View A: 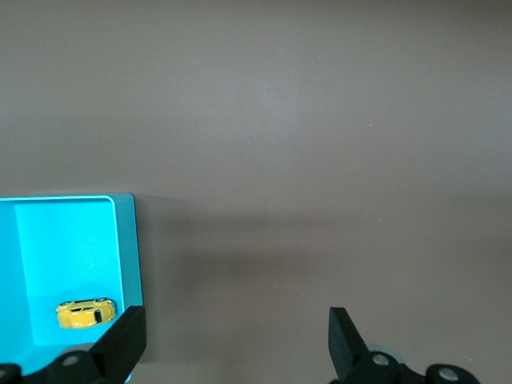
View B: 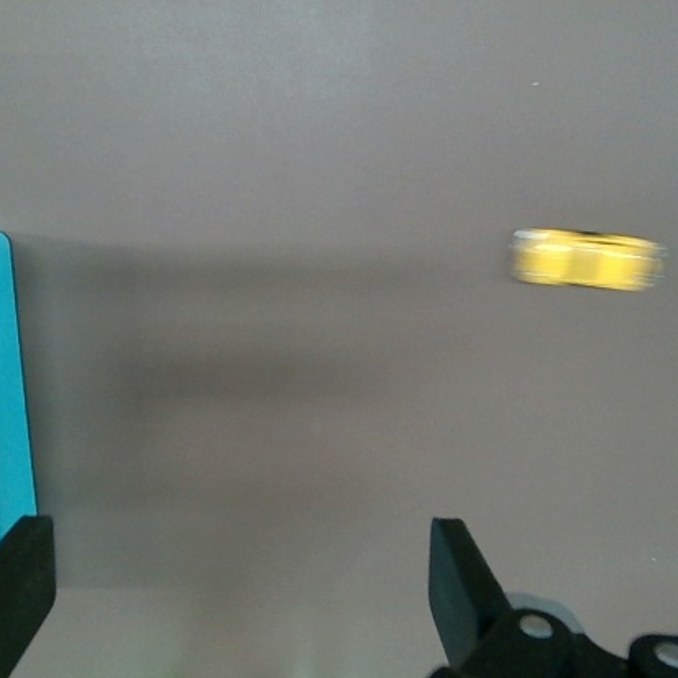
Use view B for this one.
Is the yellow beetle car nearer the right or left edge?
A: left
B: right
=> B: right
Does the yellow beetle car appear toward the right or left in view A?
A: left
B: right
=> A: left
